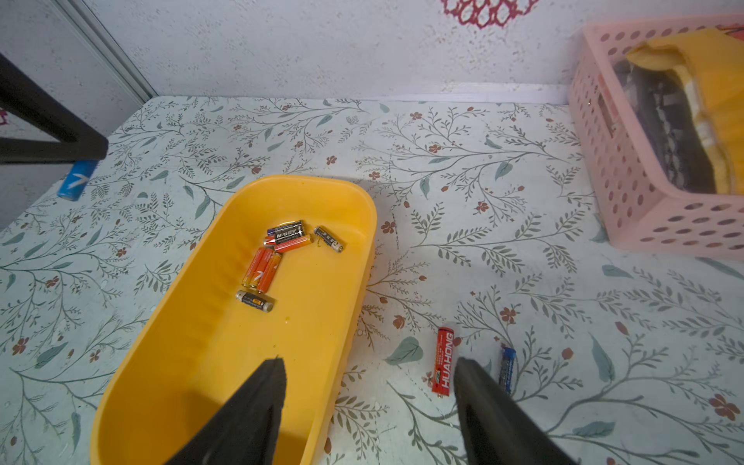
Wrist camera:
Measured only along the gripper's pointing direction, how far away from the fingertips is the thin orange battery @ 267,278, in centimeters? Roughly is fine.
17

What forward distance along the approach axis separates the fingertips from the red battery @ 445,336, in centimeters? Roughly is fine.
10

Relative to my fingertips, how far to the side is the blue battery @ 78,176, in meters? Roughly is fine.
left: 0.19

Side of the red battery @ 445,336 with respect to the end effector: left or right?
right

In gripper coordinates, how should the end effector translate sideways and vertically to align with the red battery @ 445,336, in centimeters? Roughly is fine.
right: 6, down: 9

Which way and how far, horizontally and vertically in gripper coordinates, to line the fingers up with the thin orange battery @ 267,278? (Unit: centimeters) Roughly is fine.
left: 11, down: 8

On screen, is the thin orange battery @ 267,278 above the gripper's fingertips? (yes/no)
Yes

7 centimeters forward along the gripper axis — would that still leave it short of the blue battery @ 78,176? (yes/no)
Yes

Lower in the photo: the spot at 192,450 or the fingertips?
The spot at 192,450

